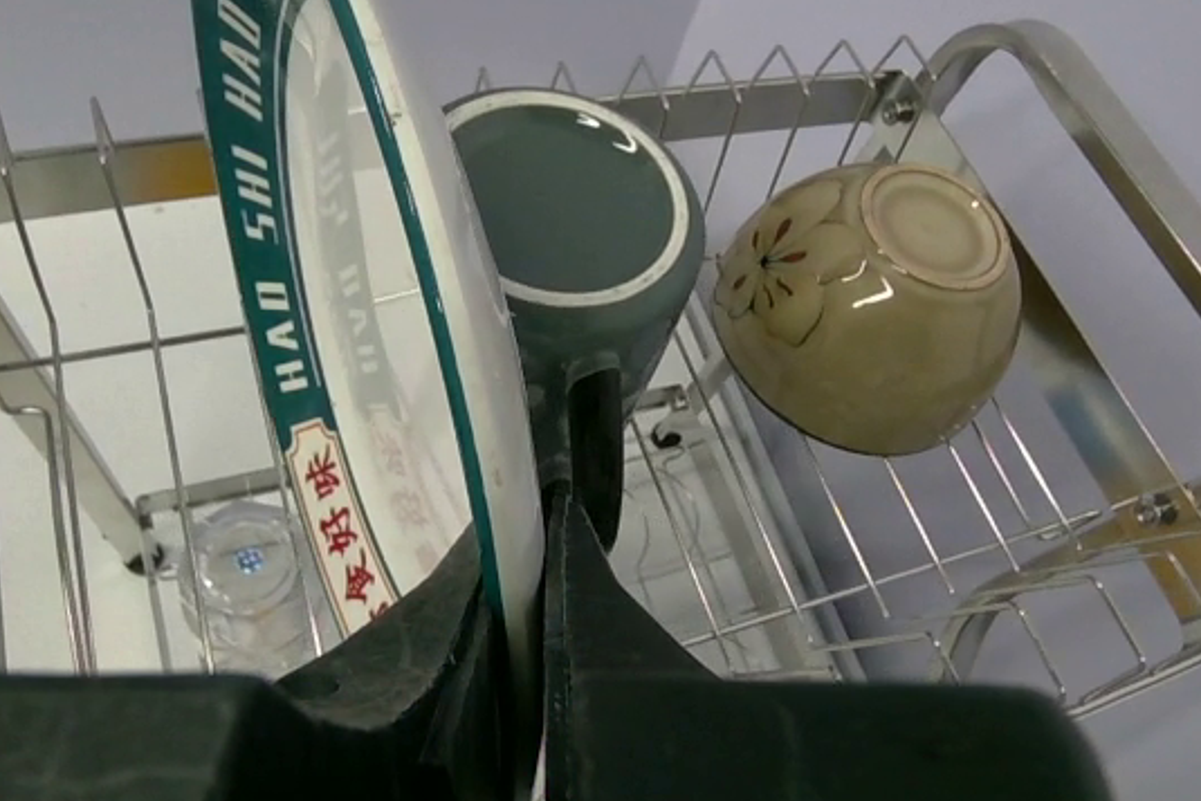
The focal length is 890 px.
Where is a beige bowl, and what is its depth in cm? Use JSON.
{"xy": [872, 295], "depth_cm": 27.9}
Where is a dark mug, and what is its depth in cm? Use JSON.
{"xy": [580, 218], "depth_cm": 22.1}
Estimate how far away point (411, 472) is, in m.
0.22
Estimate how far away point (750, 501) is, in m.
0.64
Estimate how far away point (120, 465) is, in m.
0.60
